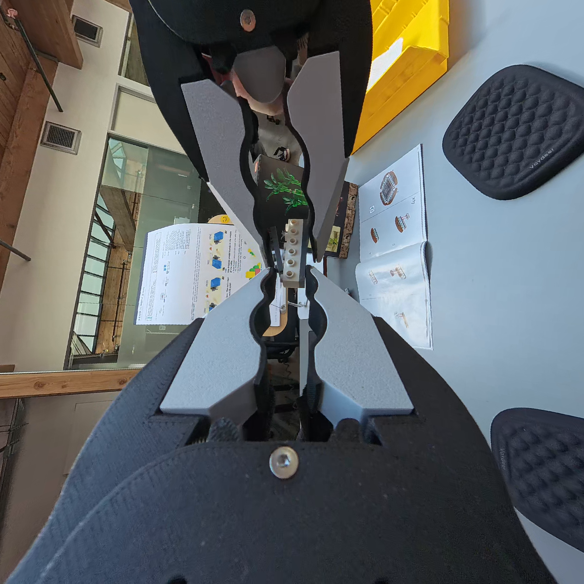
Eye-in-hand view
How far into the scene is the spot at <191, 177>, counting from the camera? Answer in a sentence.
The depth of the spot at <191, 177> is 452.9cm.

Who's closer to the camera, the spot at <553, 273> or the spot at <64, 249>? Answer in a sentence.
Measured from the camera, the closer of the spot at <553, 273> and the spot at <64, 249> is the spot at <553, 273>.

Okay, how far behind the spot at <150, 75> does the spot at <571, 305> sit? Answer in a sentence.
From the camera, the spot at <571, 305> is more distant than the spot at <150, 75> by 17.2cm.

